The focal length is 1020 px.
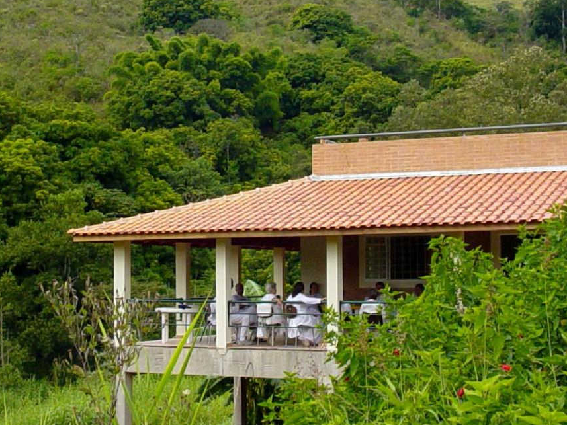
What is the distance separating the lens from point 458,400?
361 cm

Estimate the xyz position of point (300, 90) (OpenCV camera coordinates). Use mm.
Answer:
(714, -5273, 44010)

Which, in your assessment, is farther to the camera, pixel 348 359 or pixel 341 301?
pixel 341 301

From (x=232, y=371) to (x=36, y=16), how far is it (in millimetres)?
45830

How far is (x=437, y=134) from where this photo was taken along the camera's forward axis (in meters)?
32.7

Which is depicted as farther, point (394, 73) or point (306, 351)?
point (394, 73)

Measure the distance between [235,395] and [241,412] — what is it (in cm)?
109

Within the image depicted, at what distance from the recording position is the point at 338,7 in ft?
201

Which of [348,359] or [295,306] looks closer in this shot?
[348,359]

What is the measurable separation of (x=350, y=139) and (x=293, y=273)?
10133mm

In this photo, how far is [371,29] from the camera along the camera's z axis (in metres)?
57.0

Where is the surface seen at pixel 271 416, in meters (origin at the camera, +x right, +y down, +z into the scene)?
(-0.05, 0.87, 4.36)

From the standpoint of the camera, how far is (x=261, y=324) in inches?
543

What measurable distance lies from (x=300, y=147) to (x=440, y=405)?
116 feet

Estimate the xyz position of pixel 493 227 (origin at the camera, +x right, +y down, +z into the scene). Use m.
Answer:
(2.61, 0.19, 12.74)

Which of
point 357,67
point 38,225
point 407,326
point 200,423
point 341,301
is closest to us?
point 407,326

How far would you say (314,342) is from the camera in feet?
44.5

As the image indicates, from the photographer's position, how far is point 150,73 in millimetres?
39872

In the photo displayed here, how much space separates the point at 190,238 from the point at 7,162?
14.6 metres

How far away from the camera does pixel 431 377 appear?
389 centimetres

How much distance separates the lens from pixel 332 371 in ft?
44.2

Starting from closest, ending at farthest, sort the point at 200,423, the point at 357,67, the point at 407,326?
the point at 407,326, the point at 200,423, the point at 357,67

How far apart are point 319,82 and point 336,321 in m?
40.4
